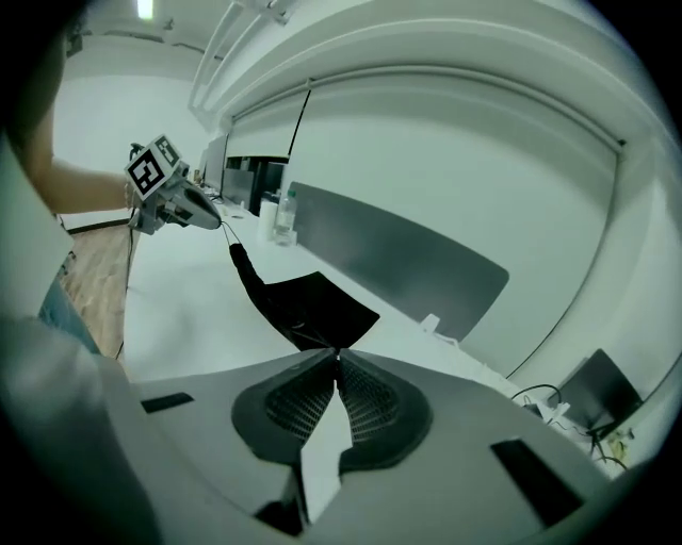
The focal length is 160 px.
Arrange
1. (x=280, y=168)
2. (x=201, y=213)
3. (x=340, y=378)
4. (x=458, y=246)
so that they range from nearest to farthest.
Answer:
1. (x=340, y=378)
2. (x=201, y=213)
3. (x=458, y=246)
4. (x=280, y=168)

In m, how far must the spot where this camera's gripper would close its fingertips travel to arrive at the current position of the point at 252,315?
0.263

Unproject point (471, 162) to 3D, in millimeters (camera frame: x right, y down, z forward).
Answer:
(488, -405, 433)

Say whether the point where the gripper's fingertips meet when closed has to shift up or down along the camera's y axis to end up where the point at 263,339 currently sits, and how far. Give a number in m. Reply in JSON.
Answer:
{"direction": "down", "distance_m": 0.071}

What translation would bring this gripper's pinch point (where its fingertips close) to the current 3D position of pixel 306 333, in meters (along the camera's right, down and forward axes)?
(-0.060, 0.072, 0.196)

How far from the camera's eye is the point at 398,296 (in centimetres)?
45.3

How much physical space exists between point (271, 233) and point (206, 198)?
1.280ft

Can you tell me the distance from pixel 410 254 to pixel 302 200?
465 millimetres

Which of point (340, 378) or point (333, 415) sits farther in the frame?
point (333, 415)

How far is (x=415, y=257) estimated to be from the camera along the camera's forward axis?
40.3cm

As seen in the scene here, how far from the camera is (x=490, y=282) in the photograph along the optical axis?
30.0cm

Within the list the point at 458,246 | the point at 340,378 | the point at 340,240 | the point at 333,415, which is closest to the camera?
the point at 340,378

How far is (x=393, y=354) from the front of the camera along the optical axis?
0.316m

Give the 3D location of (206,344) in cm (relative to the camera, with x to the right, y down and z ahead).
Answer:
(-22.5, 12.4, 21.0)

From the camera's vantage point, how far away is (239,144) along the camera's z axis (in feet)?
5.018

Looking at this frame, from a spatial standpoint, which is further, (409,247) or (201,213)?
(409,247)

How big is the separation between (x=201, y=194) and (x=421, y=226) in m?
0.505

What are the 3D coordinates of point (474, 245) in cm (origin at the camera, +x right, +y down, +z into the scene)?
(49.8, -9.4, 49.4)

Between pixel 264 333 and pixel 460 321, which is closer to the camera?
pixel 264 333

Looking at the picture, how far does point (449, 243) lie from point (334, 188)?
0.681 metres

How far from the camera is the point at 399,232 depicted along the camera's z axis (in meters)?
0.416

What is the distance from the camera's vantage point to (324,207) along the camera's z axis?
1.806 ft

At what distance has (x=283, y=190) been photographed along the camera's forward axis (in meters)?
1.085

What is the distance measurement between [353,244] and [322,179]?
58.3cm

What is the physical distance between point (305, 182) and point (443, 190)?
31.31 inches

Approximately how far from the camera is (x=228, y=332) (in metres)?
0.247

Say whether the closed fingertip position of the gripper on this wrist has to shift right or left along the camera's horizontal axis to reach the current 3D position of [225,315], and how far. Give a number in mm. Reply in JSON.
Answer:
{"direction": "left", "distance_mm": 221}
